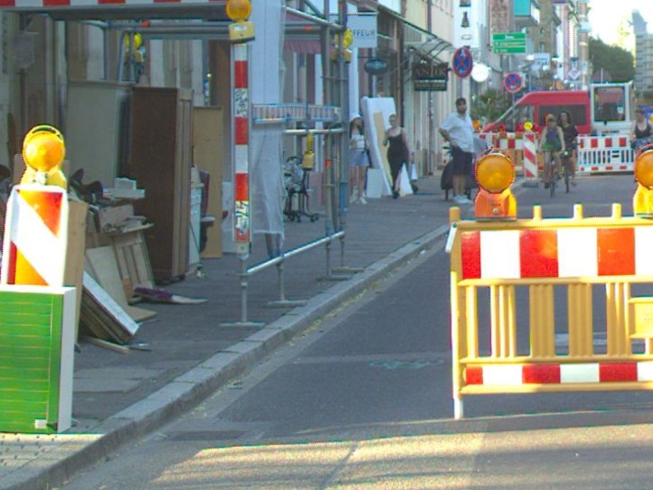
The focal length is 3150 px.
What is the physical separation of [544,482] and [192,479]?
1.59m

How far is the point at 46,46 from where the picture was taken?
25.5m

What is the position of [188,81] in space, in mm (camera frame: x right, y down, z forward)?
(-1483, -1742, 33940)

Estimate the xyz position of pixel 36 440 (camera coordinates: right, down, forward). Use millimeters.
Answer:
(-1383, 925, 15189)

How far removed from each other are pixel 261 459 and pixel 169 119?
44.2ft

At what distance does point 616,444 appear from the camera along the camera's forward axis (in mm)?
15112

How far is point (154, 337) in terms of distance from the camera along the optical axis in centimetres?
2128

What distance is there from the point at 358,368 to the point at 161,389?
2.69 m

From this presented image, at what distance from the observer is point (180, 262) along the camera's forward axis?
28152 millimetres

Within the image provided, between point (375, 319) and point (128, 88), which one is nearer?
point (375, 319)

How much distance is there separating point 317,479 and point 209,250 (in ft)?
48.9

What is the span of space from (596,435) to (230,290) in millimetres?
12015

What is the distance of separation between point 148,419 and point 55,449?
159 cm

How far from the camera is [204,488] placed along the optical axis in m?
13.8

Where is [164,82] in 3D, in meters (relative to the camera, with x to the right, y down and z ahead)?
(-1.46, -1.46, 28.56)

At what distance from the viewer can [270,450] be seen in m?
15.6

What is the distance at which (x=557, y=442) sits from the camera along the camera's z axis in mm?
15426

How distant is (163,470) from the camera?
14.9 meters

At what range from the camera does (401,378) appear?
19738 millimetres
